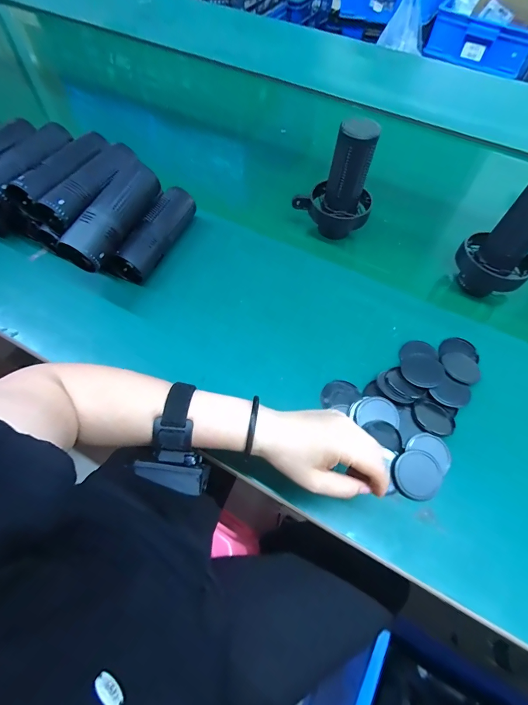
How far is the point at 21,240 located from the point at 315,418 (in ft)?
1.806

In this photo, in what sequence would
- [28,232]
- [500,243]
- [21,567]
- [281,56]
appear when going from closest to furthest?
[21,567] < [500,243] < [28,232] < [281,56]

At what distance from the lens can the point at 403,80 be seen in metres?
1.363

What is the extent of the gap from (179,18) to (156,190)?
1291 mm

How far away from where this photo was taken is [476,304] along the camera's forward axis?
57.5 cm

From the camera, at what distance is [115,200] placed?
453 millimetres

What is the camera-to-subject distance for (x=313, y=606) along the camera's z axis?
48.6cm

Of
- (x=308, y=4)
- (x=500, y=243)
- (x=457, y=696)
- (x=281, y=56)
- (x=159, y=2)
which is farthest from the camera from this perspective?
(x=308, y=4)

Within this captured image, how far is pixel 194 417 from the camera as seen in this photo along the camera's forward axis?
12.22 inches

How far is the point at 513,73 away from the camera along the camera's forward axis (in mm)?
1465

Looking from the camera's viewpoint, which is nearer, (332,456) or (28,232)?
(332,456)

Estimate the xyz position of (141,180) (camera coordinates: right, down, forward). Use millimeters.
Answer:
(-170, -238, 476)

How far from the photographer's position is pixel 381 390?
1.395 feet

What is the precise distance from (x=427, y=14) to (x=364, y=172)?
159.0cm

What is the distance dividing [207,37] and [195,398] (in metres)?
1.666

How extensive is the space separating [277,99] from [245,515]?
2128mm

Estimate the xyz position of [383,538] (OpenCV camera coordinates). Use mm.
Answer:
(121, 189, 349)

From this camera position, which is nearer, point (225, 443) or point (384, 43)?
point (225, 443)

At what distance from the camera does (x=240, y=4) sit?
1.511 m

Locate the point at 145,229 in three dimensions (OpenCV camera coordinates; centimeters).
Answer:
(-17.1, -17.8, 49.6)

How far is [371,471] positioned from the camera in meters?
0.287

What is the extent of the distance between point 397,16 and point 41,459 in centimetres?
183.1

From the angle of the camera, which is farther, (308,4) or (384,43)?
(308,4)
